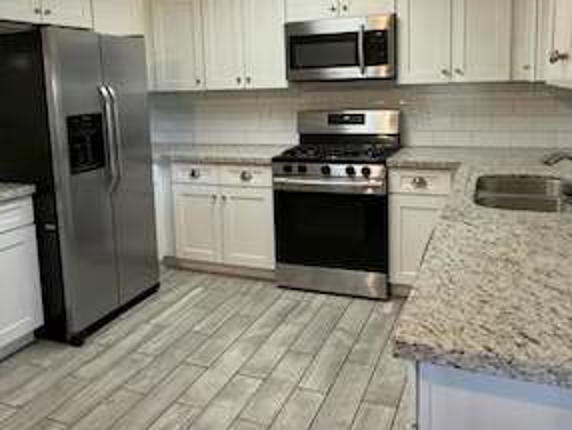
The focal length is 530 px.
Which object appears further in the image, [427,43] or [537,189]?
[427,43]

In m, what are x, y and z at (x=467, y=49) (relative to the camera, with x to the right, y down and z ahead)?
(1.13, -1.06, 3.26)

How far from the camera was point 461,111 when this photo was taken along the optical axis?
362cm

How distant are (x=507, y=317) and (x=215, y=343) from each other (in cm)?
212

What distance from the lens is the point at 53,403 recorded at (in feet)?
8.19

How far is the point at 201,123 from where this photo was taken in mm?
4348

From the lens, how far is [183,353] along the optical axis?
2.90 meters

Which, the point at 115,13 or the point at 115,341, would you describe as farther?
the point at 115,13

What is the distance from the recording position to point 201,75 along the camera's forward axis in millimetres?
3936

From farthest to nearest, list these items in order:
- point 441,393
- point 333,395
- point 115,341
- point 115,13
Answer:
point 115,13
point 115,341
point 333,395
point 441,393

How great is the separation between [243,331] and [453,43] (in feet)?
7.17

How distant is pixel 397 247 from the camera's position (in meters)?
3.39

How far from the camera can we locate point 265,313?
3.36 metres

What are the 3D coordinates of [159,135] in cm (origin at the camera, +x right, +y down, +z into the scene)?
(-112, -72, 457)

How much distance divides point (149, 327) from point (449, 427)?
2417 mm

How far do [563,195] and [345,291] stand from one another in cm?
153

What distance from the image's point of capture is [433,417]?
1.11 m

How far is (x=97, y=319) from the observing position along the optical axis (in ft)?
10.4

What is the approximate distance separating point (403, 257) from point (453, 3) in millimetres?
1625

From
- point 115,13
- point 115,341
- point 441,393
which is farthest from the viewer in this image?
point 115,13

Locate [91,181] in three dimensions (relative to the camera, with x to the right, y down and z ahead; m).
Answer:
(-1.15, -0.21, 3.06)

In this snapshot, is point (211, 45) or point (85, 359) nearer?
point (85, 359)

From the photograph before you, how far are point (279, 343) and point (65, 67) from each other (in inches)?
75.1
